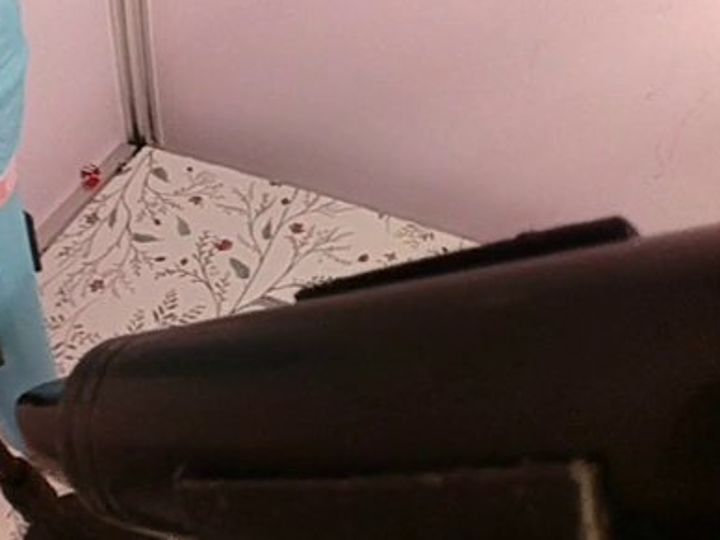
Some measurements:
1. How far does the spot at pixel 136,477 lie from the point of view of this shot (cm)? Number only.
7.7
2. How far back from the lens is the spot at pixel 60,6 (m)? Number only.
0.536
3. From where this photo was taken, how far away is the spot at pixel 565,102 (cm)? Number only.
54.4
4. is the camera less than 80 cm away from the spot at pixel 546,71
Yes.
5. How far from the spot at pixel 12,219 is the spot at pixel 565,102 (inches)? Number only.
19.8
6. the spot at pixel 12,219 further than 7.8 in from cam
No.
